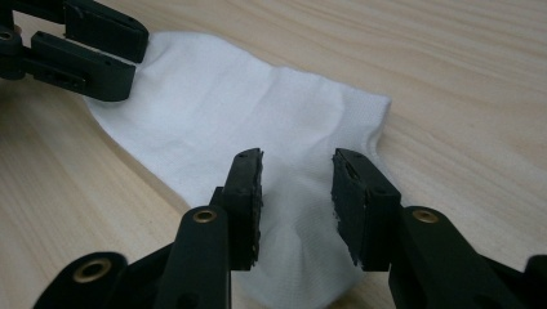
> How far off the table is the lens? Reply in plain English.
The camera is at 11.5 cm.
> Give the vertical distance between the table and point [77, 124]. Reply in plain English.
It's 0.0 cm up.
